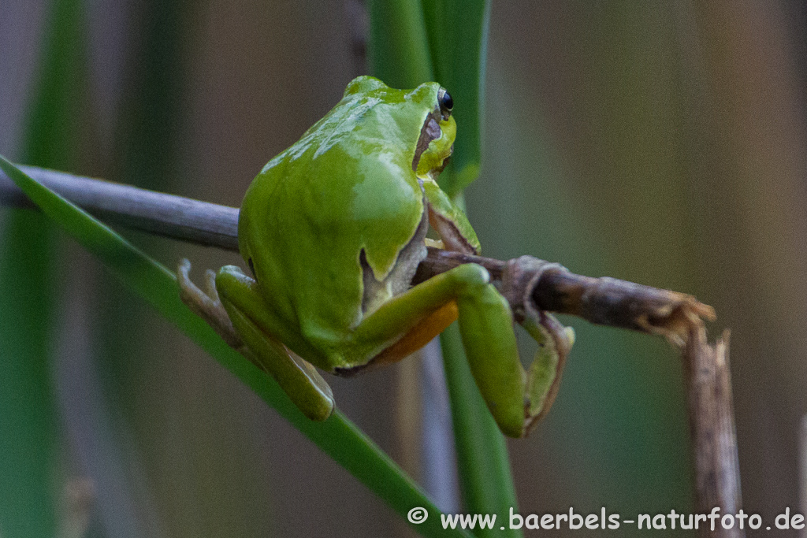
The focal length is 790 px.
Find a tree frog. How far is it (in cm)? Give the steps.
Position in the image: (365, 261)
Edges: (280, 154), (510, 435)
Apparent size = sqrt((510 - 280)**2 + (435 - 154)**2) = 363 px
Actual size ~ 4.1 cm
Distance = focal length * actual size / apparent size = 790 * 4.1 / 363 = 8.9 cm
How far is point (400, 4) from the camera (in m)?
0.10
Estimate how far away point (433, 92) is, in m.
0.10
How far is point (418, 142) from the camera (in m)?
0.10
